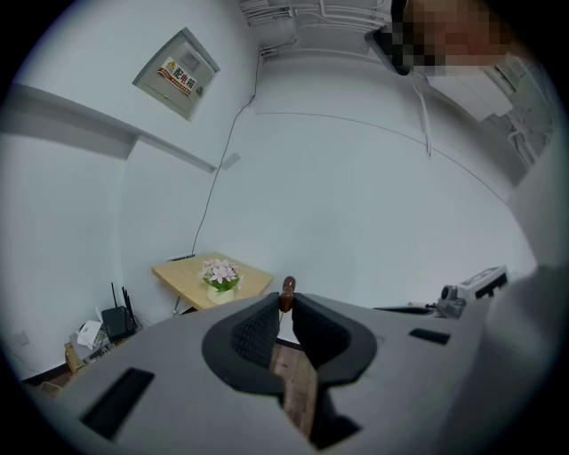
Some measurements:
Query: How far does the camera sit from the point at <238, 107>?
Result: That's 99.2 centimeters.
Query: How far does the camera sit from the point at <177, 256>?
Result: That's 91.2 centimeters.
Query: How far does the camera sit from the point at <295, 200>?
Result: That's 101.2 centimeters.
